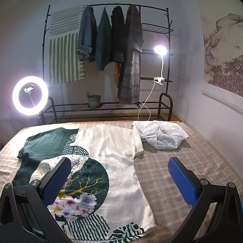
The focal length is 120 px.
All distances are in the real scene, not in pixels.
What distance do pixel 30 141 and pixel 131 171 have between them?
1.755 ft

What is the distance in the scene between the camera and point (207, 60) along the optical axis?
0.803 meters

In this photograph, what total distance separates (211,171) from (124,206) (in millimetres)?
348

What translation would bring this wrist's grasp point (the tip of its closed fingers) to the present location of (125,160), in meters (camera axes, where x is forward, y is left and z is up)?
(0.256, -0.015, -0.095)

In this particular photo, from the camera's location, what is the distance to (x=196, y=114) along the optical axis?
45.38 inches

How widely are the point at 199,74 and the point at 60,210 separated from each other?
151.3 cm

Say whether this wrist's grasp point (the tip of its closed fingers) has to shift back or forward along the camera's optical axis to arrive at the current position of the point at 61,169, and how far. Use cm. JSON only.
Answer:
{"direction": "back", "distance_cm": 4.5}

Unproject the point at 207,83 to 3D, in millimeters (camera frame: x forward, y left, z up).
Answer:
(891, -882, 402)

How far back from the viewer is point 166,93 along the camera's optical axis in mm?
1233

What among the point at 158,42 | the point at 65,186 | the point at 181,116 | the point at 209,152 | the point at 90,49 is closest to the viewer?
the point at 65,186

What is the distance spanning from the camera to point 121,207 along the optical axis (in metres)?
0.227

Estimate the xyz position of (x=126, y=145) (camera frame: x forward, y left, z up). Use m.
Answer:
(0.469, -0.020, -0.101)

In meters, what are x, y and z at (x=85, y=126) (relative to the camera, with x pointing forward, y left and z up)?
(0.625, 0.202, -0.028)

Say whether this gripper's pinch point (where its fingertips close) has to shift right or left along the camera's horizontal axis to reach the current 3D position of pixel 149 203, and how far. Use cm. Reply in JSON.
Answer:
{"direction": "right", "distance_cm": 7.5}

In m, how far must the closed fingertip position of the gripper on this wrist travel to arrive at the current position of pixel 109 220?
0.204

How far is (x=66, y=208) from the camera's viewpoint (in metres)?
0.205

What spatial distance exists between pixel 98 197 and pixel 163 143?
0.335m

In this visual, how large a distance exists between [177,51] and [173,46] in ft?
0.320

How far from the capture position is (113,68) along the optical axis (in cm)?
141.0

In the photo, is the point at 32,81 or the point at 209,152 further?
the point at 32,81

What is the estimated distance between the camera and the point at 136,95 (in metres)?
1.068

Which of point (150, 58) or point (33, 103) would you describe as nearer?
point (33, 103)

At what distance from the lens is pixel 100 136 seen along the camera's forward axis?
20.93 inches

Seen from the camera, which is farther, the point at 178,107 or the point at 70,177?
the point at 178,107

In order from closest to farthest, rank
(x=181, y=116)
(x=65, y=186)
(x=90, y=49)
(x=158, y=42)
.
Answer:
1. (x=65, y=186)
2. (x=90, y=49)
3. (x=158, y=42)
4. (x=181, y=116)

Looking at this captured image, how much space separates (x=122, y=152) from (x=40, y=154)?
0.355m

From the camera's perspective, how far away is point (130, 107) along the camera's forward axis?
1.230m
